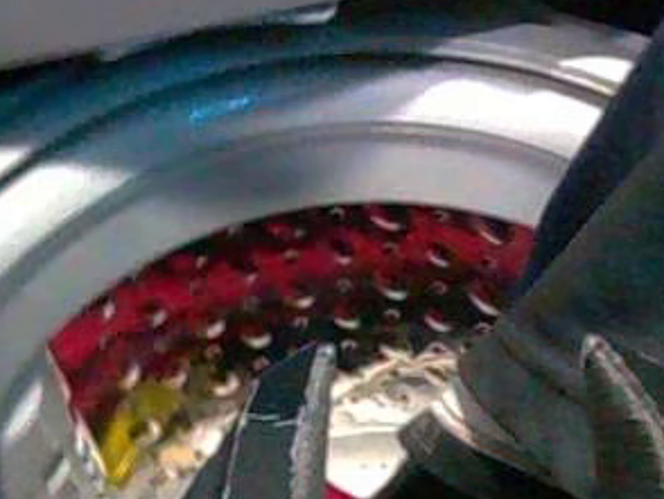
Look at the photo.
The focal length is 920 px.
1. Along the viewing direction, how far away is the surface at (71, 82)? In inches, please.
15.6 in from the camera.
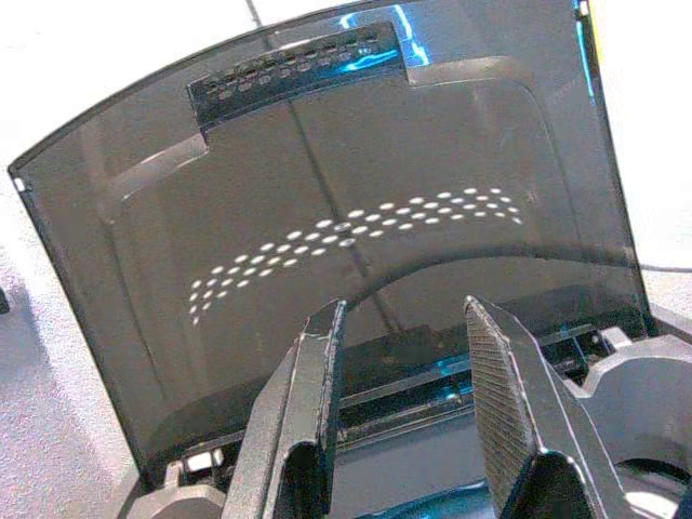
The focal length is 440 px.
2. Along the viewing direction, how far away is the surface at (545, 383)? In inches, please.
3.0 in from the camera.
